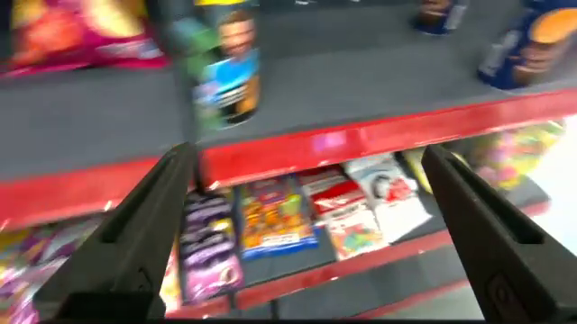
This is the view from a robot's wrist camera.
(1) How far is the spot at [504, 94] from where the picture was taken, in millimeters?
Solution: 356 millimeters.
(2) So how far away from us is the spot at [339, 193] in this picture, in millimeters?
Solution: 701 millimeters.
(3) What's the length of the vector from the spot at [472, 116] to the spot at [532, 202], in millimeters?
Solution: 656 millimeters.
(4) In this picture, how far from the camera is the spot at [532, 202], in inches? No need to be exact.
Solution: 32 inches.
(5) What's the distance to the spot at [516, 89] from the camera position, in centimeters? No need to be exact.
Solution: 36 centimeters.
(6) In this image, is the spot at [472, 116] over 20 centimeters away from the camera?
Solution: Yes.
